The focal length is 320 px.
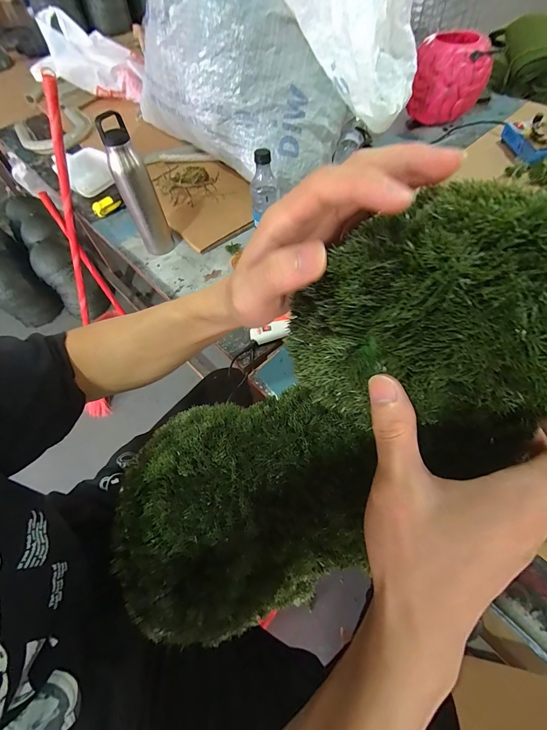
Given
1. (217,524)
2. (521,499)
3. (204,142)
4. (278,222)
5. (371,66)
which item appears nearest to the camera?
(521,499)

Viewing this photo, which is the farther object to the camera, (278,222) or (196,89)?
(196,89)

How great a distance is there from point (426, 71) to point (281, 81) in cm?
49.0

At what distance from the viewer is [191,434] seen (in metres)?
0.349

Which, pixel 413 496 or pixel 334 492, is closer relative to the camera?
pixel 413 496

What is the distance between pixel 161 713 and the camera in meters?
0.367

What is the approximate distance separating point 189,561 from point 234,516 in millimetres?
55

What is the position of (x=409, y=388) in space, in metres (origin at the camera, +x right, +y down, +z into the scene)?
(0.077, 0.013, 0.183)

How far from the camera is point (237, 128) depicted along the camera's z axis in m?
0.669

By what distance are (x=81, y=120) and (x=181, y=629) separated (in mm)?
1621

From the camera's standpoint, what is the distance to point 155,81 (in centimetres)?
73.4

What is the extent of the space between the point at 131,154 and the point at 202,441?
516 mm

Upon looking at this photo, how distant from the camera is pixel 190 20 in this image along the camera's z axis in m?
0.605

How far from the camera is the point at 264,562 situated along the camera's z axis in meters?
0.284

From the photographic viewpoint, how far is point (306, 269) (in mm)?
165

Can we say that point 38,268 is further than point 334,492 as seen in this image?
Yes

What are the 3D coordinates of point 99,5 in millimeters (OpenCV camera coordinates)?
(-923, -1911, 1712)

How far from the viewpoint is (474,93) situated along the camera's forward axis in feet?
2.817

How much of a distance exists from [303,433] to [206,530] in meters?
0.122

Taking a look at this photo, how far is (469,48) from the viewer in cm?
79.6

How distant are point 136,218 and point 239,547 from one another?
24.05 inches

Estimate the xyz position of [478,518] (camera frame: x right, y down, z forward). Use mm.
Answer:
(98, 73, 154)

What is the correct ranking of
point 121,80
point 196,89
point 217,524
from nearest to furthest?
1. point 217,524
2. point 196,89
3. point 121,80
